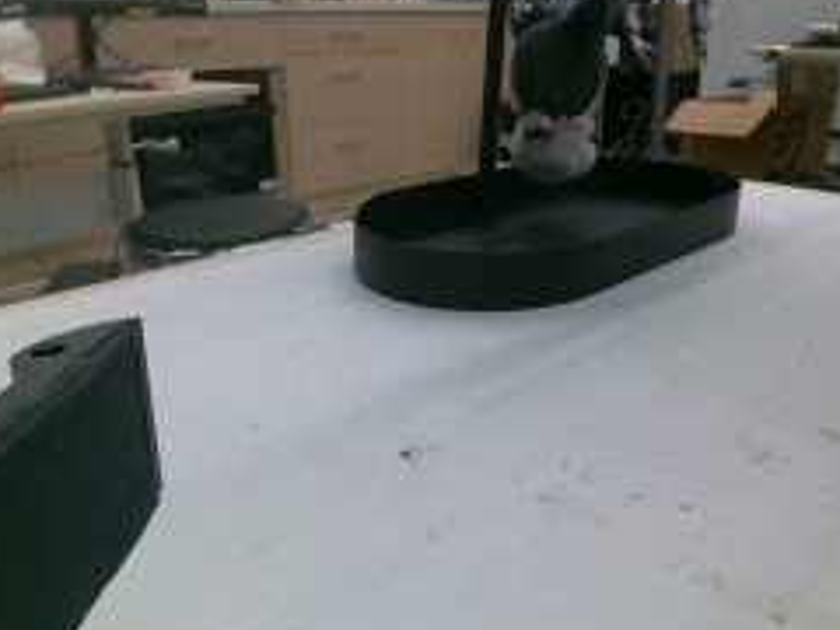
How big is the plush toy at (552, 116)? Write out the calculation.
Real size ≈ 10.7 cm
Edges: (544, 181), (567, 11)
Apparent size = √((567 − 544)² + (181 − 11)²) = 172 px
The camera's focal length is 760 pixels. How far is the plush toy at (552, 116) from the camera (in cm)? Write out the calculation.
Depth = focal length × real size ÷ apparent size = 760 × 10.7 ÷ 172 = 47.3 cm
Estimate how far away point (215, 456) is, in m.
0.254
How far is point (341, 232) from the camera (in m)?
0.510
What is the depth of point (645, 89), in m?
3.582
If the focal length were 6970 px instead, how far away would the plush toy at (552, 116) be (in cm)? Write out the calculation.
Depth = focal length × real size ÷ apparent size = 6970 × 10.7 ÷ 172 = 433.6 cm
